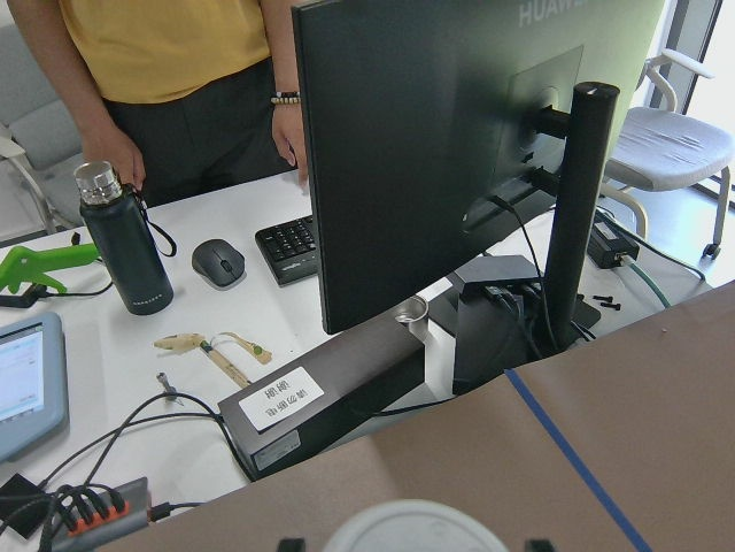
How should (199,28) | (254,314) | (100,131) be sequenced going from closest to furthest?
(254,314) → (199,28) → (100,131)

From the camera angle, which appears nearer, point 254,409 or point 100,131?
point 254,409

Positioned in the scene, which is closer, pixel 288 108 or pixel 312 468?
pixel 312 468

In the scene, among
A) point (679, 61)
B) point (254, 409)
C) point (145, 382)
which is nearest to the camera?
point (254, 409)

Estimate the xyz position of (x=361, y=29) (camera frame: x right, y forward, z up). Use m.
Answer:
(-0.005, 0.366, 0.169)

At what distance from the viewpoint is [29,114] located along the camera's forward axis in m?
1.728

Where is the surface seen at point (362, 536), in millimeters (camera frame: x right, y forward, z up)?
(-3, 210, -104)

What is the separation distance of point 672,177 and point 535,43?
4.290 feet

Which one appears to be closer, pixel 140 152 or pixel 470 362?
pixel 470 362

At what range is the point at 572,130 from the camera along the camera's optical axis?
1.669 feet

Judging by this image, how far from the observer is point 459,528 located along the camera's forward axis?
0.712ft

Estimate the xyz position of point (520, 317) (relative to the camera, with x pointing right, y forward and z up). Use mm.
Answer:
(191, 669, -55)

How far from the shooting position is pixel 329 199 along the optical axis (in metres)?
0.433

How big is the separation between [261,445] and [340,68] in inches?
14.29

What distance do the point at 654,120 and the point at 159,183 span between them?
1.638 metres

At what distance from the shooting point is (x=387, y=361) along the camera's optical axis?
1.971 feet

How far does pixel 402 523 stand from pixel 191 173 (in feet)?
3.246

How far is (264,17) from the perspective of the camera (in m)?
0.937

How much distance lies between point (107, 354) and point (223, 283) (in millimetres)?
187

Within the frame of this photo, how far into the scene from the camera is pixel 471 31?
0.430 m

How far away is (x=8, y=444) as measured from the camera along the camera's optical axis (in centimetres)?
59.4

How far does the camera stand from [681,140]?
171.7 centimetres

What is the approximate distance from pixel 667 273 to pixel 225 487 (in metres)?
0.662
